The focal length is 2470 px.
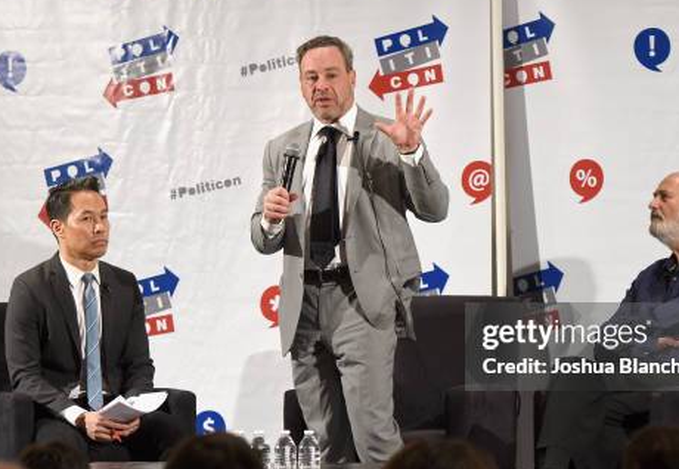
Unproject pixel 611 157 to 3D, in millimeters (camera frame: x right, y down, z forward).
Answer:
(1204, -343, 10927)

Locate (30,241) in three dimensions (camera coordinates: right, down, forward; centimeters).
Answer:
(-139, 3, 1114)

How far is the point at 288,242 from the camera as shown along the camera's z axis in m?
8.67

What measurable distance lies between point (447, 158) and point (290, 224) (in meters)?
2.44

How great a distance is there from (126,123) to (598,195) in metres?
2.17

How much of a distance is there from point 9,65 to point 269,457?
13.1 ft

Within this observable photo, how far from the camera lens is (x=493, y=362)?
870cm

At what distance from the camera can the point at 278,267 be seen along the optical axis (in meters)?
11.2

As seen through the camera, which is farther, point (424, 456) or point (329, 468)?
point (329, 468)

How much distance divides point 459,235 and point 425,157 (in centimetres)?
264

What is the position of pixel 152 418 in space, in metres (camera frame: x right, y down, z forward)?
(-0.65, 0.64, 8.58)

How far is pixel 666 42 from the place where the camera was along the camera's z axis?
1101 centimetres

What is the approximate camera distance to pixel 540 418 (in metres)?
8.60

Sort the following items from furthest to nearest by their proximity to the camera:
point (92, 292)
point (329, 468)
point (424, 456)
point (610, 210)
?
point (610, 210)
point (92, 292)
point (329, 468)
point (424, 456)

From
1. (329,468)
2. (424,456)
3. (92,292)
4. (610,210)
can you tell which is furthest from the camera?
(610,210)

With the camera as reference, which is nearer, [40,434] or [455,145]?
[40,434]

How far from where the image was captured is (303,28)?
36.8ft

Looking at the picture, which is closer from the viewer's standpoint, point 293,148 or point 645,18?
point 293,148

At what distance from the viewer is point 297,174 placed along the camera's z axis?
8.80m

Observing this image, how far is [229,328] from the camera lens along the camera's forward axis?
1117 cm

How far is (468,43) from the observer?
11.0m

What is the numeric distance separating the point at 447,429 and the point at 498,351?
0.86 meters

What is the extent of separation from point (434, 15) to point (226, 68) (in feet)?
3.21
